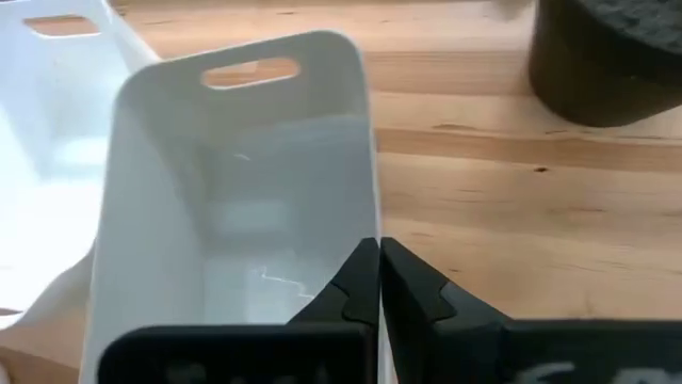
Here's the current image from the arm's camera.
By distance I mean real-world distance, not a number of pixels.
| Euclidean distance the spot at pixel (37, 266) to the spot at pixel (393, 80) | 311 millimeters |
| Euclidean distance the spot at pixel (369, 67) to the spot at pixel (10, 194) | 304 millimeters |
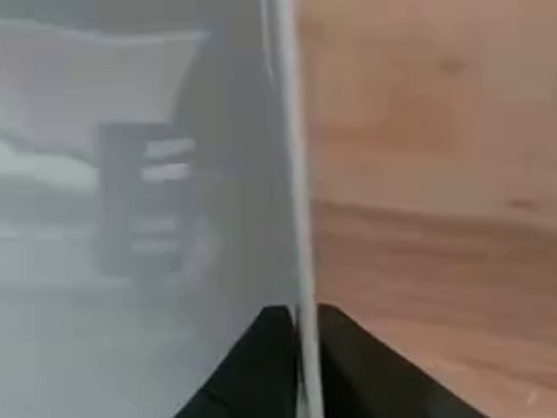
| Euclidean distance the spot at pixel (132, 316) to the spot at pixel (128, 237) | 20 millimeters |
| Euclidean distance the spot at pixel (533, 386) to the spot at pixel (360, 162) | 67 millimeters |
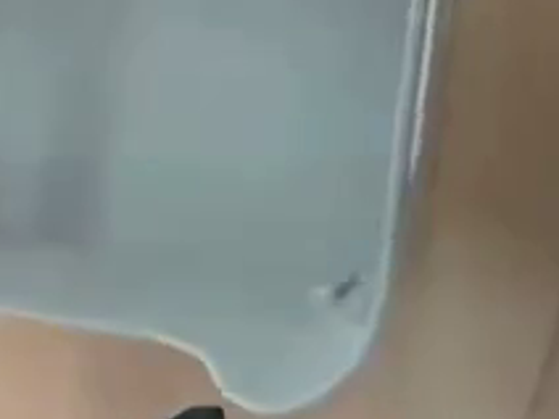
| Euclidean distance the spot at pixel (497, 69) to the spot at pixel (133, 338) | 127 millimeters |
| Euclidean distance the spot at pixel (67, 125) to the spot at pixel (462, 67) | 111 millimeters |
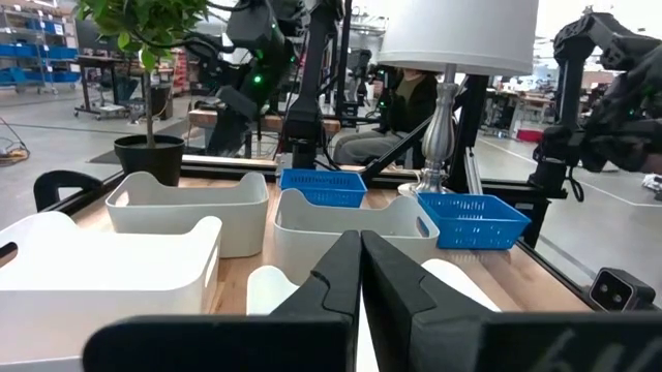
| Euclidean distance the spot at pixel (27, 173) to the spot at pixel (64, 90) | 2705 millimeters |
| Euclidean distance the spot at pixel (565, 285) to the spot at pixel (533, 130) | 4471 millimeters |
